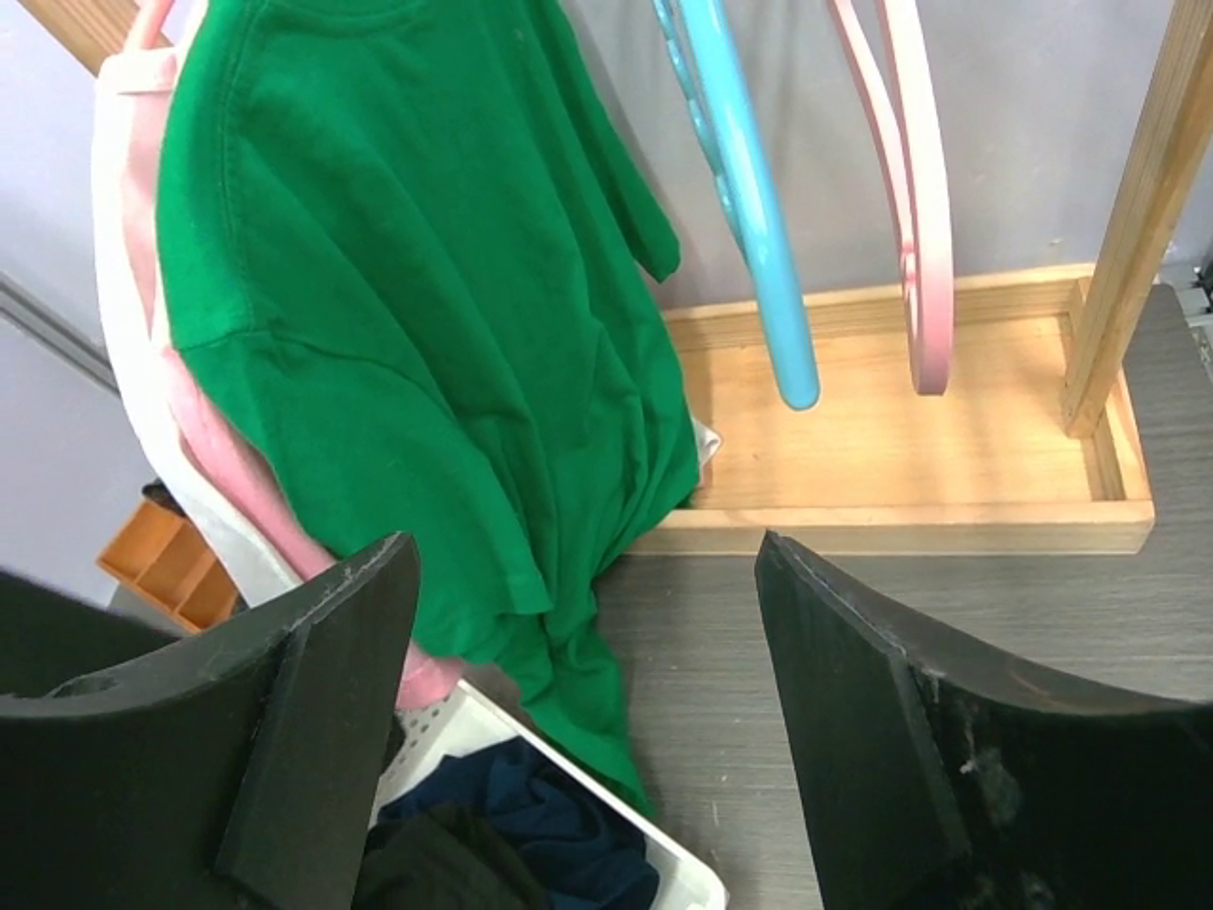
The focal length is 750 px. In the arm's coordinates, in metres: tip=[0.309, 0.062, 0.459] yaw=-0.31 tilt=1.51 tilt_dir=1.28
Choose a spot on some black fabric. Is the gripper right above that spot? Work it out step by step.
Black fabric: pixel (579, 848)
Going straight down, the gripper lands at: (816, 868)
Offset right in the picture ≈ -0.137 m
Offset up in the picture ≈ 0.008 m
Picture right, in the arm's axes = (cos(yaw), sin(yaw)) = (cos(-0.31), sin(-0.31)) = (0.952, -0.305)
Picture up, in the arm's axes = (-sin(yaw), cos(yaw)) = (0.305, 0.952)
Move = offset right × picture right + offset up × picture up = -0.137 × (0.952, -0.305) + 0.008 × (0.305, 0.952) = (-0.128, 0.049) m
Target = tip + move = (0.309, 0.062) + (-0.128, 0.049) = (0.181, 0.111) m
Length of the move = √((-0.128)² + 0.049²) = 0.137 m
Lined up (within 0.02 m)? 0.137 ≥ 0.02, so no
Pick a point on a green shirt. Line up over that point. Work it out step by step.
Green shirt: pixel (410, 217)
Going straight down, the gripper lands at: (816, 868)
Offset right in the picture ≈ -0.102 m
Offset up in the picture ≈ 0.215 m
Picture right, in the arm's axes = (cos(yaw), sin(yaw)) = (cos(-0.31), sin(-0.31)) = (0.952, -0.305)
Picture up, in the arm's axes = (-sin(yaw), cos(yaw)) = (0.305, 0.952)
Move = offset right × picture right + offset up × picture up = -0.102 × (0.952, -0.305) + 0.215 × (0.305, 0.952) = (-0.032, 0.236) m
Target = tip + move = (0.309, 0.062) + (-0.032, 0.236) = (0.277, 0.298) m
Length of the move = √((-0.032)² + 0.236²) = 0.238 m
Lined up before moving (within 0.02 m)? 0.238 ≥ 0.02, so no
